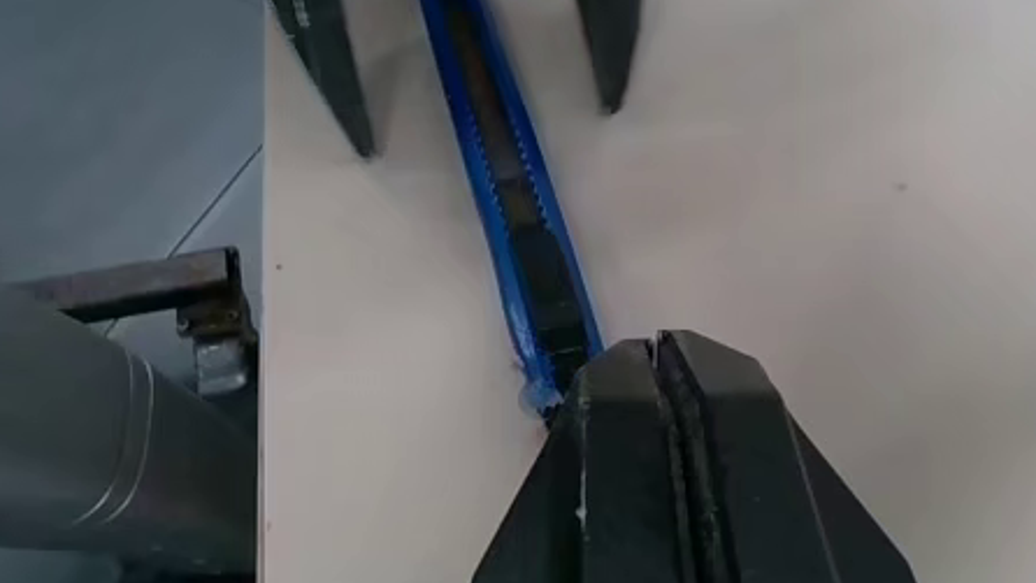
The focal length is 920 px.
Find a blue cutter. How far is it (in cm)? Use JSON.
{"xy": [544, 296], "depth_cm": 15.4}
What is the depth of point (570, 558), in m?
0.062
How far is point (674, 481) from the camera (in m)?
0.068
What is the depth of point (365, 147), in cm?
17.8
